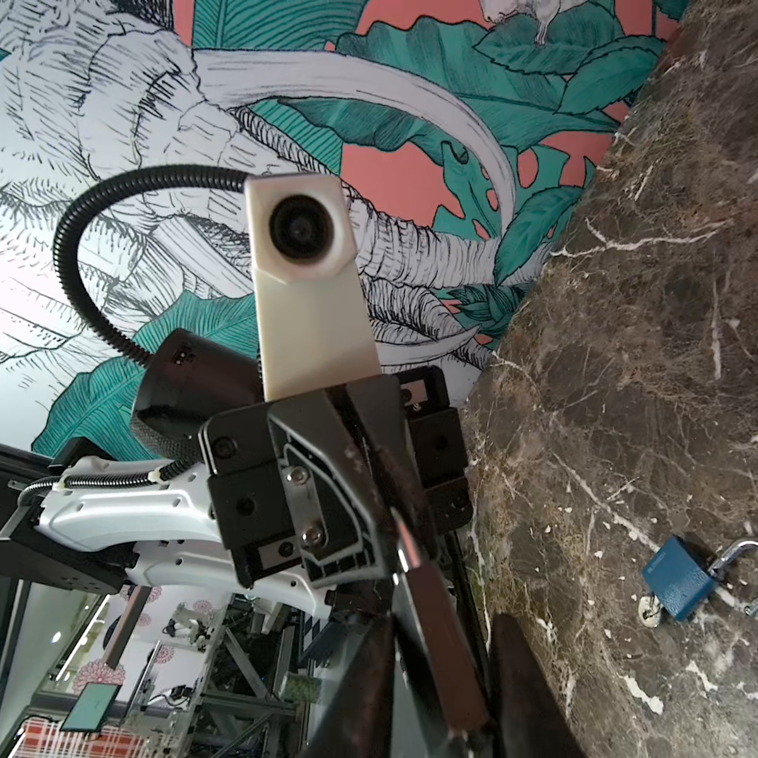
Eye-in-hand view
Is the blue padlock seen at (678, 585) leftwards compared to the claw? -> no
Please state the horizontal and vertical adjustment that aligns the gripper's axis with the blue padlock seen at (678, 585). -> right 15.5 centimetres, down 13.6 centimetres
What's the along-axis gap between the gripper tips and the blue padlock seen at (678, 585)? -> approx. 12.7 centimetres
